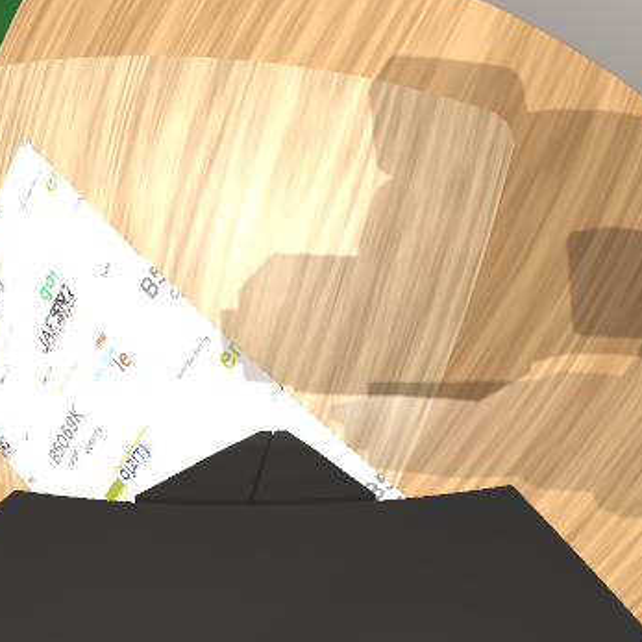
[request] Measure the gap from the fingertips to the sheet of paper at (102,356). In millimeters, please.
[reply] 119mm.
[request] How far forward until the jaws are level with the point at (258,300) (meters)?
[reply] 0.040m.
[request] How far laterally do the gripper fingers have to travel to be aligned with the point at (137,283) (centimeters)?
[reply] Left: 7.1cm.
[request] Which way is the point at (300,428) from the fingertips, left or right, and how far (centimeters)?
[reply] Right: 1.0cm.
